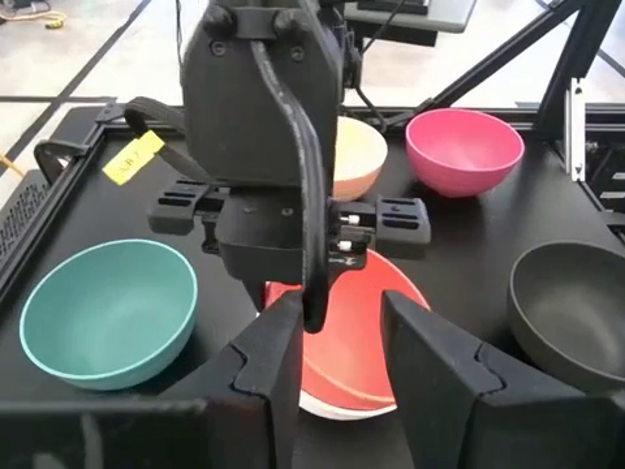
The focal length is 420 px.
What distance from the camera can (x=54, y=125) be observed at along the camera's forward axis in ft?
7.667

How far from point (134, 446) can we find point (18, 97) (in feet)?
10.556

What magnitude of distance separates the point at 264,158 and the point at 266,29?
0.045m

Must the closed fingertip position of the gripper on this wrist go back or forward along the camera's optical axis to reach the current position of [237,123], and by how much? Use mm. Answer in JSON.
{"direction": "forward", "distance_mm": 47}

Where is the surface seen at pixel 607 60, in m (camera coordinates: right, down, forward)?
(2.053, -1.211, 2.950)

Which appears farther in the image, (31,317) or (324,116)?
(31,317)

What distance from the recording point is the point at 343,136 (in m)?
0.593

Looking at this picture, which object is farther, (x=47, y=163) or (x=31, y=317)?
(x=47, y=163)

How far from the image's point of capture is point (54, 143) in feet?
1.986

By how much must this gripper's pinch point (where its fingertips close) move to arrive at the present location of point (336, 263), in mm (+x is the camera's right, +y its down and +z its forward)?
(6, -3, 142)

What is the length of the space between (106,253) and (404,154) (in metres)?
0.446

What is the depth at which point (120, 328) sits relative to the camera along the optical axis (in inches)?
16.35

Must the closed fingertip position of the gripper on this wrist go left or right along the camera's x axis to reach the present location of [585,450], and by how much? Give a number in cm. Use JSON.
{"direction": "right", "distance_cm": 1.8}

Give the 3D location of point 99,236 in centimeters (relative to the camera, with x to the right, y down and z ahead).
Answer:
(-26.8, 0.2, 52.4)

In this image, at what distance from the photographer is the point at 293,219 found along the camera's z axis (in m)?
0.203

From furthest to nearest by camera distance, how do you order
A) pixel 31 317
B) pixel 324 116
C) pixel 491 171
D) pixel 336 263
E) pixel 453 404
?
pixel 491 171
pixel 31 317
pixel 336 263
pixel 324 116
pixel 453 404

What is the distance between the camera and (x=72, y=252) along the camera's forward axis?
0.504 metres

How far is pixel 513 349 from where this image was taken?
0.420m

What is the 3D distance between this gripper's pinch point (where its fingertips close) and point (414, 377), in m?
0.030

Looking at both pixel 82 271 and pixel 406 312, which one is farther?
pixel 82 271

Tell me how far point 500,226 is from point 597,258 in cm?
13.9

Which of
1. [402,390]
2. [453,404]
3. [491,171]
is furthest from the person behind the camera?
[491,171]

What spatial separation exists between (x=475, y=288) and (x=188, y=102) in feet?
1.335

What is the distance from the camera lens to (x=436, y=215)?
1.837ft

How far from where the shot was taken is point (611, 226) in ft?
1.806

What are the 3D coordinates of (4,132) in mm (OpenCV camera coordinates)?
(-1696, -563, 2272)

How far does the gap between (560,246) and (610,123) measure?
44.8 centimetres
